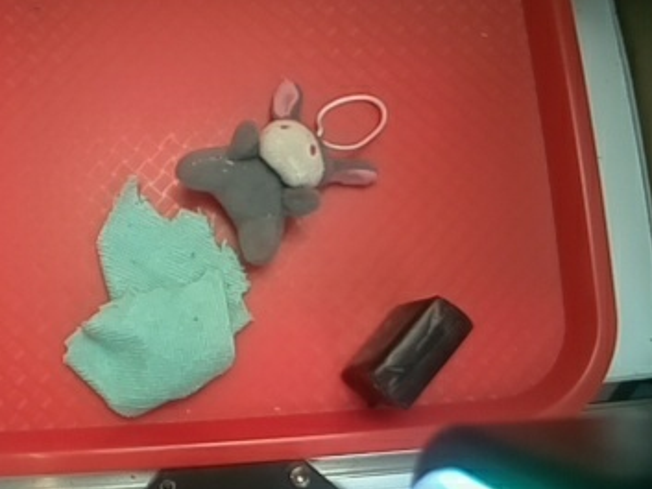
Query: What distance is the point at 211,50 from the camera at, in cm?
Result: Close to 31.8 centimeters.
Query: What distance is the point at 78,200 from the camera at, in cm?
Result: Close to 29.1 centimeters.
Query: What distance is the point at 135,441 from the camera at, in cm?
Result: Close to 26.5 centimeters.
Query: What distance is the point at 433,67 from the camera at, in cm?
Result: Close to 34.2 centimeters.
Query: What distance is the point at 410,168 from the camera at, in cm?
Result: Close to 33.0 centimeters.
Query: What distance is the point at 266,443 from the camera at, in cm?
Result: Close to 27.3 centimeters.
